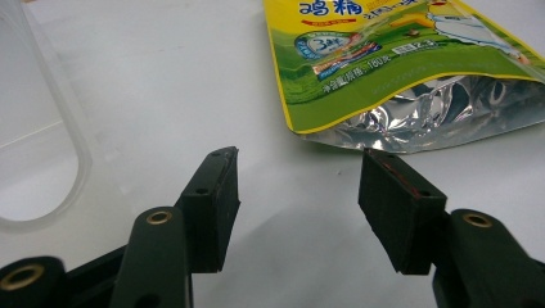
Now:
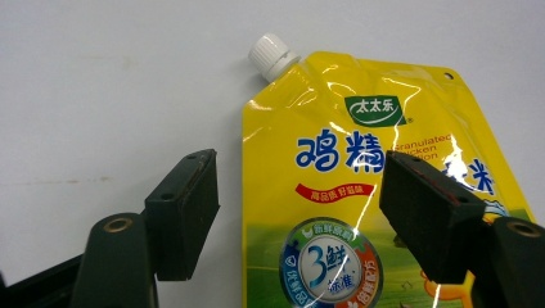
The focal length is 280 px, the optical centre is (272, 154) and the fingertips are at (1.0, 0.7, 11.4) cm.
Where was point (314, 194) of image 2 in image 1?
[313, 23]
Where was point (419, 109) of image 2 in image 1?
out of view
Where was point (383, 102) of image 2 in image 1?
out of view
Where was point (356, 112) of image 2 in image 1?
out of view
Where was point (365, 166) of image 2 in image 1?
[348, 11]
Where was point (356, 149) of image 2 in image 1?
[340, 4]
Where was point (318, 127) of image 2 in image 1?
out of view
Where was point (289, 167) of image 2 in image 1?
[295, 14]
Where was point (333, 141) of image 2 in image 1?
[323, 4]
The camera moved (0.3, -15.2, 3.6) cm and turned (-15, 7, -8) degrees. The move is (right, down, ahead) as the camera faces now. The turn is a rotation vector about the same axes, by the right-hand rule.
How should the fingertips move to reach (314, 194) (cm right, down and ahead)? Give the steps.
Same point in image 1: (313, 23)
Lens distortion: small
With the camera's turn undone = (313, 23) rotated by (15, -7, 8) degrees = (309, -72)
Parallax in y = -72 - 194 = -266 px
Pixels from centre = -72 - 154 = -226 px
Depth = (focal length * move down - pixels from centre * move ahead) / parallax = (280 * (-15.2) - (-226) * 3.6) / (-266) = (-4256 - (-813.6)) / (-266) = -3442.4 / (-266) = 12.9 cm
Right of the camera = (x - centre x) * depth / focal length = (314 - 272) * 12.9 / 280 = 1.9 cm
Down from the camera = (y - centre y) * depth / focal length = (194 - 154) * 12.9 / 280 = 1.8 cm
From the fingertips = (right, down, depth) - fingertips = (1.9, 1.8, 12.9) - (1.0, 0.7, 11.4) = (0.9, 1.1, 1.5) cm
Is that point where the fingertips would close? maybe
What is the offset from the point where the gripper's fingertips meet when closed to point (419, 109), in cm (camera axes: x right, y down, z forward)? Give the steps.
Same point in image 1: out of view, so can't triangulate
Depth by eye ~ 15.5 cm
Right of the camera = (x - centre x) * depth / focal length = (419 - 272) * 15.5 / 280 = 8.1 cm
Down from the camera = (y - centre y) * depth / focal length = (109 - 154) * 15.5 / 280 = -2.5 cm
From the fingertips = (right, down, depth) - fingertips = (8.1, -2.5, 15.5) - (1.0, 0.7, 11.4) = (7.1, -3.2, 4.1) cm
Is that point where the fingertips would close? no
